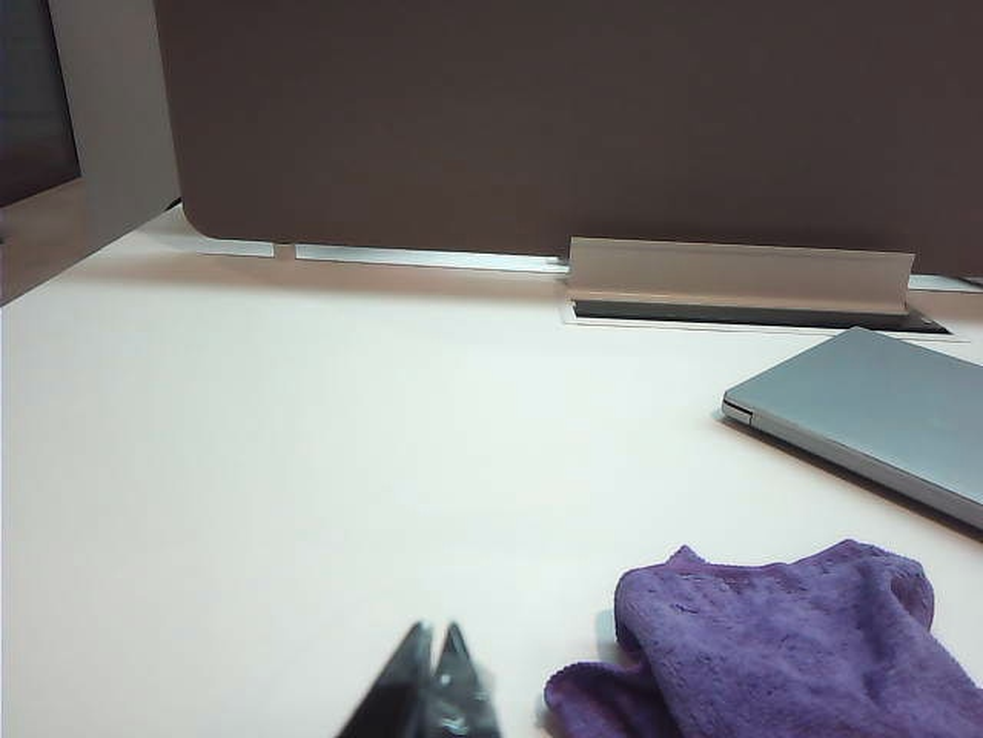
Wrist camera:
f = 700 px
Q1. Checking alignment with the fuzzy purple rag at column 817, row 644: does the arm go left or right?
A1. Right.

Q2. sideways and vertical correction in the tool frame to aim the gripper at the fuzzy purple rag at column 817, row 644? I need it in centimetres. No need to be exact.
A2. Right 14 centimetres and down 16 centimetres.

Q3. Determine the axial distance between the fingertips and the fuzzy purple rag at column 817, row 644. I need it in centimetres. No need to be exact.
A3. 13 centimetres.

